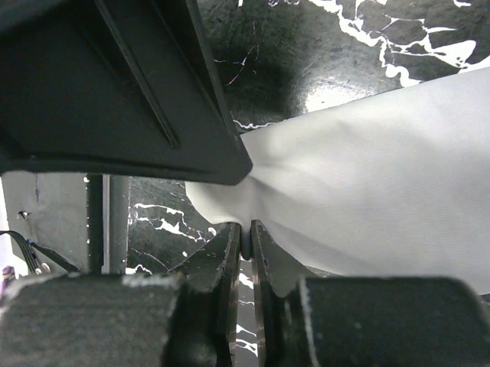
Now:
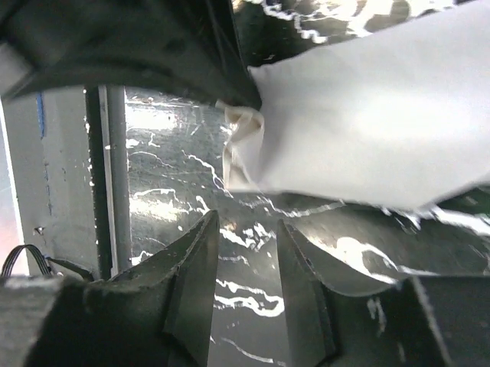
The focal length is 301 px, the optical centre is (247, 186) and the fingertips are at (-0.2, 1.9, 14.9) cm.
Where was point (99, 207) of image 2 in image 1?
[93, 205]
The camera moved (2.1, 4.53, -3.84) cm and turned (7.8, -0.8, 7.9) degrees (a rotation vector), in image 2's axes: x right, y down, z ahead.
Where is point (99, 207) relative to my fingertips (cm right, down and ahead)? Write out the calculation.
Same point in image 1: (93, 205)
Lens distortion: small
Corrected for the turn = (93, 205) rotated by (-7.8, 0.8, -7.9) degrees = (102, 268)
Disparity in y = 268 - 207 = 61 px
Pixels from centre = 268 - 186 = 82 px
Depth = (focal length * move down - pixels from centre * move ahead) / disparity = (301 * 4.53 - 82 * (-3.84)) / 61 = (1363.53 - (-314.88)) / 61 = 1678.41 / 61 = 27.5 cm
Right of the camera ~ -13.7 cm
Down from the camera ~ 1.9 cm
From the fingertips = (right, down, depth) - fingertips = (-13.7, 1.9, 27.5) - (-0.2, 1.9, 14.9) = (-13.5, 0.0, 12.6) cm
If I closed now, would that point be between the fingertips? no
